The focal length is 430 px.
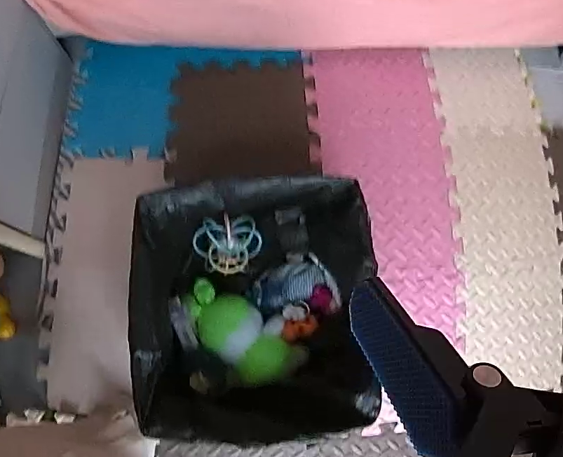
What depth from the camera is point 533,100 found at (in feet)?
2.989

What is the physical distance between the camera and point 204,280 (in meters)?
0.730

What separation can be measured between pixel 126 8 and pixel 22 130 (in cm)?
30.9

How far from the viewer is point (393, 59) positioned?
0.902 meters

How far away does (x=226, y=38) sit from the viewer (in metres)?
0.805

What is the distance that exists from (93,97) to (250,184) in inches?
19.99

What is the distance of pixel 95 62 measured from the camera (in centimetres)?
88.9

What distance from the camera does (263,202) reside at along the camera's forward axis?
0.658 m

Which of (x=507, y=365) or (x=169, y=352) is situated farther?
(x=507, y=365)

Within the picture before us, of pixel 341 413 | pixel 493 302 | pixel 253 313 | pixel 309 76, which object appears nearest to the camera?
pixel 341 413

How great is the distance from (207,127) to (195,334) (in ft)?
1.372

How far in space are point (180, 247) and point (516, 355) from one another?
0.715 metres

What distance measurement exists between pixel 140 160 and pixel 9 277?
1.243ft

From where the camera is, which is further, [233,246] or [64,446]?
[233,246]

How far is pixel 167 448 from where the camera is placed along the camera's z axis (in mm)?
716

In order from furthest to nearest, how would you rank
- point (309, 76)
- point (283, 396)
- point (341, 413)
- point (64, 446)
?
point (309, 76) > point (283, 396) > point (341, 413) > point (64, 446)

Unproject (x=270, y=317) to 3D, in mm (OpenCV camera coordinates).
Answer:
(-15, 150, 729)

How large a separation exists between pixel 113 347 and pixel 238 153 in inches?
17.77

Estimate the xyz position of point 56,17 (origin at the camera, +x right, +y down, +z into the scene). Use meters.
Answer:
(-0.423, -0.409, 0.680)

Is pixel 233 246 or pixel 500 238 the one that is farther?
pixel 500 238

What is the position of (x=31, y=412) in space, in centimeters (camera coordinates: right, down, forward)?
(-45.9, 38.5, 69.4)

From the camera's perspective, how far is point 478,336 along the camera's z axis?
2.584 feet

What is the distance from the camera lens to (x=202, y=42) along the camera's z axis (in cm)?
81.1
